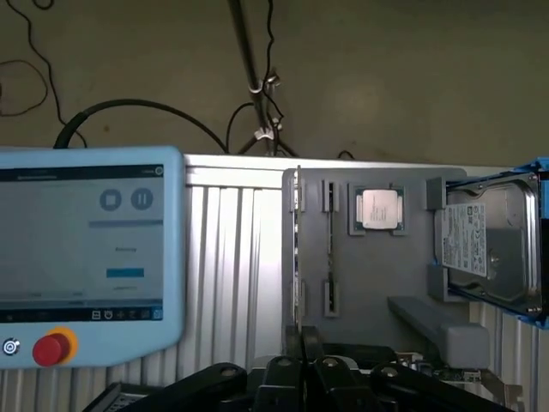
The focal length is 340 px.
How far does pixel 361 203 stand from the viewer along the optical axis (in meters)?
0.364

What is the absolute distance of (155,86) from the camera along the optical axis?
1.280 m

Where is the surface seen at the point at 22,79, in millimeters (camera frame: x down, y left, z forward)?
(-505, 971, 1291)

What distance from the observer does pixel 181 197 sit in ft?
1.172

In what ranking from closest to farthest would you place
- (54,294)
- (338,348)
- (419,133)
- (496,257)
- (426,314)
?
(496,257), (426,314), (338,348), (54,294), (419,133)

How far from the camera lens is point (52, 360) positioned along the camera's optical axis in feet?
1.052

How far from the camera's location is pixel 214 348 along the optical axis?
1.250ft

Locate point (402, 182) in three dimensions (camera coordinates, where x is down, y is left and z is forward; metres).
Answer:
(-0.030, -0.142, 0.372)

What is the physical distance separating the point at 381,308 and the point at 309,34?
47.16 inches

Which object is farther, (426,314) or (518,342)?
(518,342)

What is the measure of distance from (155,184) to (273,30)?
3.760 feet

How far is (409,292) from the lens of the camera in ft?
1.217

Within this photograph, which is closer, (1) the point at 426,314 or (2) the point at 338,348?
(1) the point at 426,314

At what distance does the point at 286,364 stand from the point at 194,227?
0.297 m

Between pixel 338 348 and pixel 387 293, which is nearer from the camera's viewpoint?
pixel 338 348

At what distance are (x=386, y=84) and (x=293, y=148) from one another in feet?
1.396

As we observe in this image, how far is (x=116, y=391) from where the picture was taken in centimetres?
36.4

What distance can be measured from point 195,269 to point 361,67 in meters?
1.151

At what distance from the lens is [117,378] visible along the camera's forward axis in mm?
381

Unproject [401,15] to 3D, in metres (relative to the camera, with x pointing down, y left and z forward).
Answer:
(-0.748, -0.492, 1.282)

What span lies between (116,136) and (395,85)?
1.067 meters

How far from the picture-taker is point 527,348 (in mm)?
373

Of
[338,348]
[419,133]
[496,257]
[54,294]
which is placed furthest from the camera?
[419,133]
